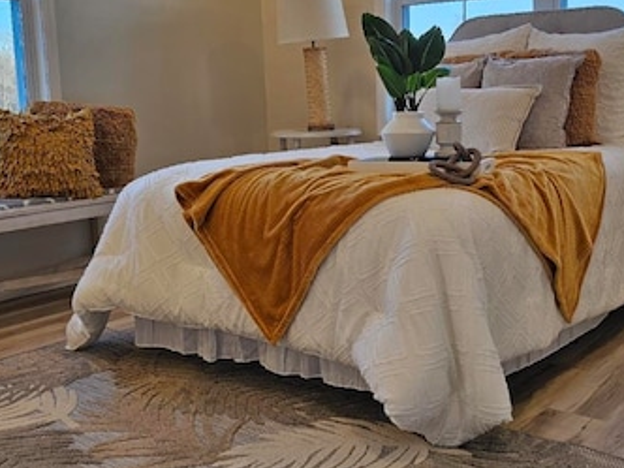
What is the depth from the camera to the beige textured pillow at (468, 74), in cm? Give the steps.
Edge pixels: (444, 65), (485, 65)
Real size across the view ~ 19.0 cm
Size in the image = 485 - 444 = 41 px
Focal length ~ 760 px
Distance from the camera = focal length * real size / size in the image = 760 * 19.0 / 41 = 352.2 cm
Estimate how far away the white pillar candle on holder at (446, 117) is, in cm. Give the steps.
Edge pixels: (448, 75), (447, 157)
Real size across the view ~ 25.6 cm
Size in the image = sqrt((448 - 447)**2 + (157 - 75)**2) = 82 px
Distance from the camera = focal length * real size / size in the image = 760 * 25.6 / 82 = 237.3 cm
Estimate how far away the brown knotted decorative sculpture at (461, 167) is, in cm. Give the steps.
Edge pixels: (428, 164), (495, 164)
Real size across the view ~ 19.4 cm
Size in the image = 495 - 428 = 67 px
Distance from the camera = focal length * real size / size in the image = 760 * 19.4 / 67 = 220.1 cm
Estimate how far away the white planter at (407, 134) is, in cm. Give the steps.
Edge pixels: (380, 134), (433, 134)
Real size across the view ~ 17.6 cm
Size in the image = 433 - 380 = 53 px
Distance from the camera = focal length * real size / size in the image = 760 * 17.6 / 53 = 252.4 cm
